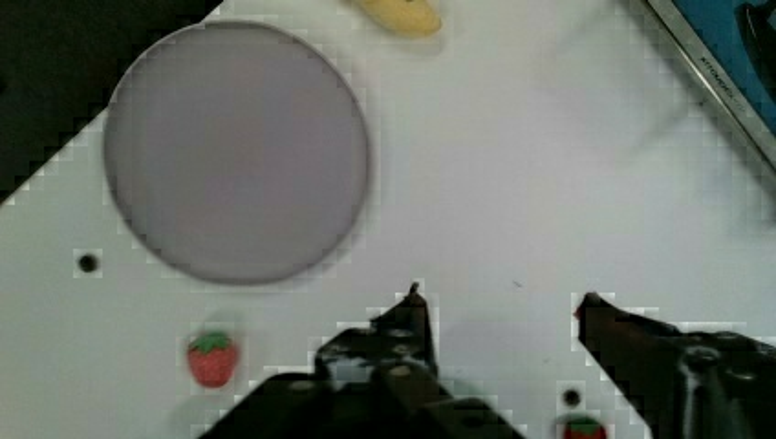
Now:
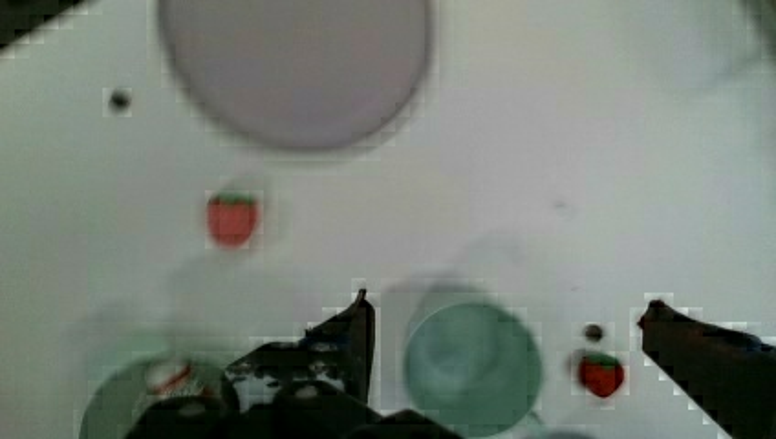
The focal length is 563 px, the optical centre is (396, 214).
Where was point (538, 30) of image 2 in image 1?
out of view
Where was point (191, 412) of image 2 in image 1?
on the gripper
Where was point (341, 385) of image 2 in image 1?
on the gripper
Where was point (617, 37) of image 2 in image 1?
out of view
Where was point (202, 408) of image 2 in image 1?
on the gripper
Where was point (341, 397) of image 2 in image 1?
on the gripper
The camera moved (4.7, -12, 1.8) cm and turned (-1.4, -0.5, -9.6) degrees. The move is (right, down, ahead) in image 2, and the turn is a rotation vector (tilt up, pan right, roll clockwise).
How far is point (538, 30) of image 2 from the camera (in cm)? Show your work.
Match in image 1: out of view, so can't triangulate
Estimated depth ≈ 52.1 cm
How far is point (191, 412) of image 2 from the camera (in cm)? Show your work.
Match in image 1: it moves with the camera, so can't triangulate
Estimated depth ≈ 9.4 cm
